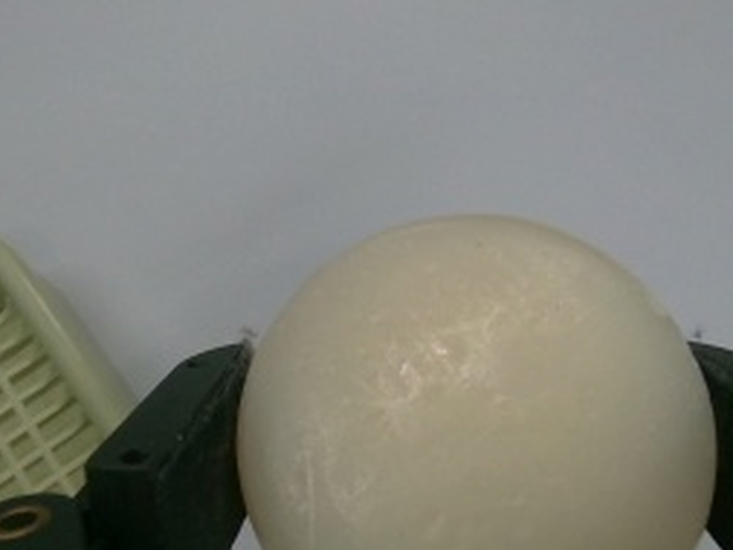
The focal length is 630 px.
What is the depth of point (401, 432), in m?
0.07
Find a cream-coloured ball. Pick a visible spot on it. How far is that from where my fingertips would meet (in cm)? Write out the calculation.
Where the fingertips would meet: pixel (450, 389), depth ≈ 11.4 cm
Cream-coloured ball: pixel (476, 415), depth ≈ 7.4 cm
Ahead = object depth - fingertip depth = 7.4 - 11.4 = -4.0 cm
Right of the fingertips ≈ 0.0 cm
Down from the fingertips ≈ 0.0 cm
Straight-line distance = √(ahead² + right² + down²) = √((-4.0)² + 0.0² + 0.0²) = 4.0 cm
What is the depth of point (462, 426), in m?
0.07
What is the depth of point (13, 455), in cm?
17.7
